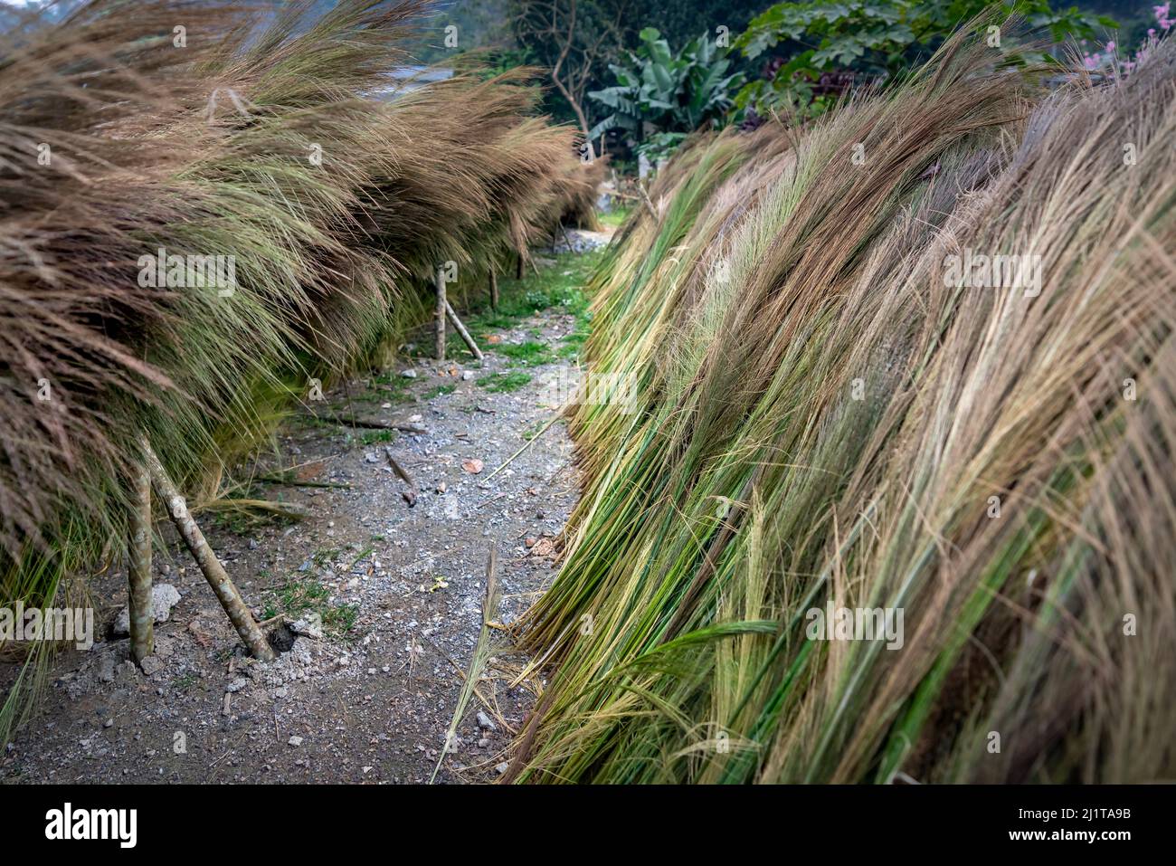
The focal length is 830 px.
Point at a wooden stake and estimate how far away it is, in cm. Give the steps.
Location: (208, 559)
Edge pixels: (142, 437), (267, 661)
Size in pixels = √((267 - 142)² + (661 - 437)²) = 257 px
True size ≈ 60.0 cm
Depth = focal length × true size / size in pixels = 830 × 60.0 / 257 = 193.8 cm
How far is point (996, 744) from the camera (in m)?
1.16
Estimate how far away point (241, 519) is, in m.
2.52
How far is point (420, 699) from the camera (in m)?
2.01
